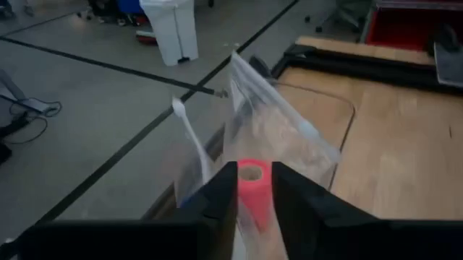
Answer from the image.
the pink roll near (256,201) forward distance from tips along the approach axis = 108 mm.
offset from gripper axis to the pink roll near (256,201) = Right by 14 mm / down by 95 mm.
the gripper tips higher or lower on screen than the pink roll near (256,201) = Higher.
